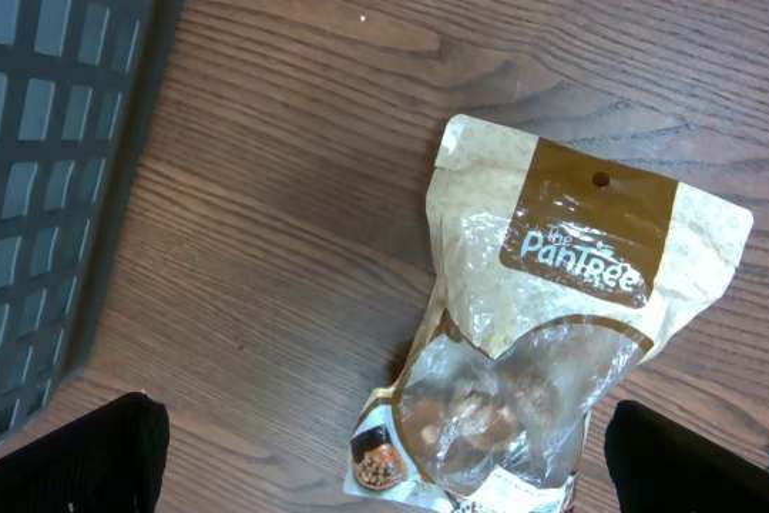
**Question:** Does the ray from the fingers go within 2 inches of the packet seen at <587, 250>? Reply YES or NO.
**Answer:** NO.

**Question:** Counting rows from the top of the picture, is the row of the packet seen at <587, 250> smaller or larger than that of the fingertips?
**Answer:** Smaller.

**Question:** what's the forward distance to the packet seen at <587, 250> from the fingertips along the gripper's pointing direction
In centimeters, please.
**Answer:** 12.1

